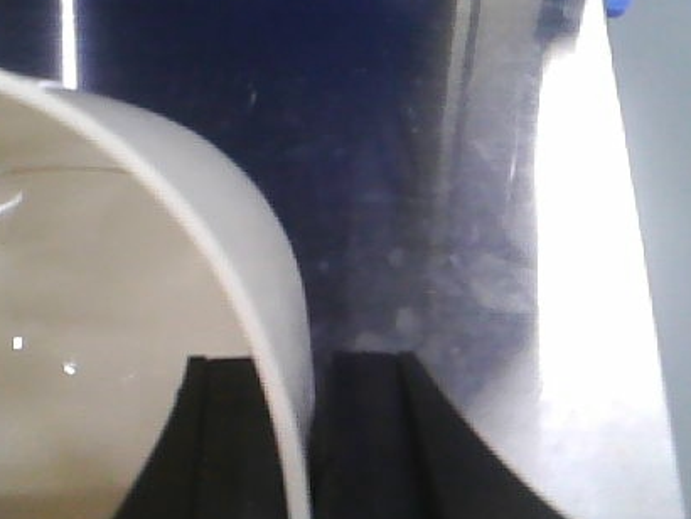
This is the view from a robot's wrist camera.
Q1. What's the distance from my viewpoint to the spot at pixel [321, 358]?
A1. approximately 29.1 cm

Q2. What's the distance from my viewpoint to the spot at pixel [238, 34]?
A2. approximately 34.9 cm

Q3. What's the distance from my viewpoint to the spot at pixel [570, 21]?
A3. approximately 36.2 cm

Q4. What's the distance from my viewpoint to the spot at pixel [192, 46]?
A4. approximately 34.5 cm

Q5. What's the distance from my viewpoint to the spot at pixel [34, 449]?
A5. approximately 16.8 cm

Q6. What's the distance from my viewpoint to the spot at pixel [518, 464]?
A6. approximately 28.4 cm

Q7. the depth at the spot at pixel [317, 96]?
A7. approximately 33.8 cm

